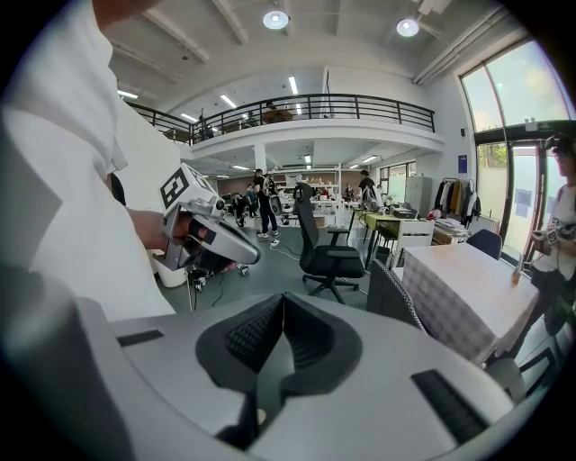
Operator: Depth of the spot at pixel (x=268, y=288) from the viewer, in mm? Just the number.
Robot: 1532
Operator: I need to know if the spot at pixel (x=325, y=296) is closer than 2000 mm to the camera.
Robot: Yes.
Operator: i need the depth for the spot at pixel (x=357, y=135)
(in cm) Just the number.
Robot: 270.2
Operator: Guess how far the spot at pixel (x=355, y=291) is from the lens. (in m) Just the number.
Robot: 1.374
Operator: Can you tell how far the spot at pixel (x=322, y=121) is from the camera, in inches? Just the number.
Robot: 104.3
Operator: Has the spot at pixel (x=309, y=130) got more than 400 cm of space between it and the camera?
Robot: No.
